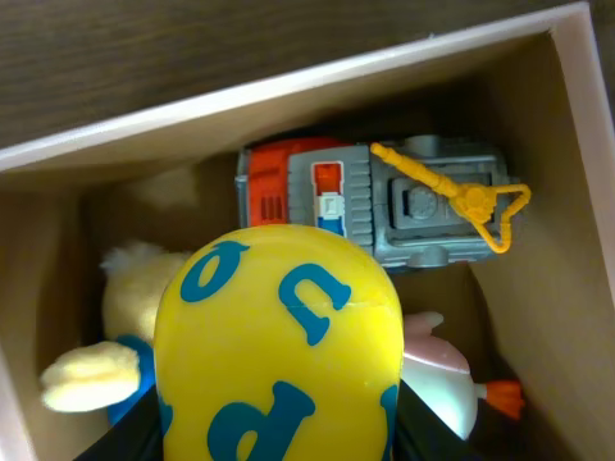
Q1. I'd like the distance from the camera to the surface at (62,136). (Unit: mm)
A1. It's about 108 mm away.

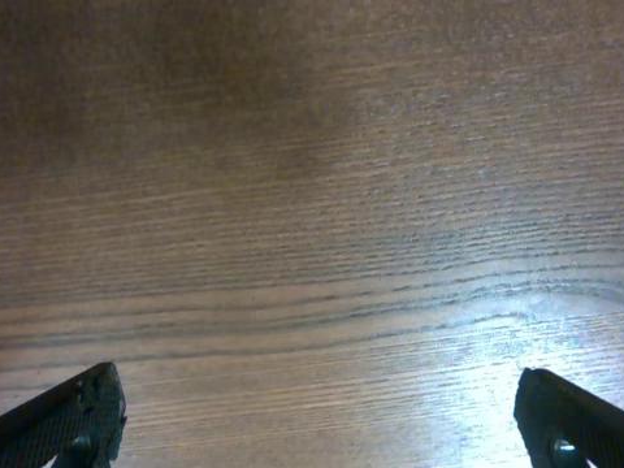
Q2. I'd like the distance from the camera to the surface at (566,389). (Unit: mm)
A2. It's about 78 mm away.

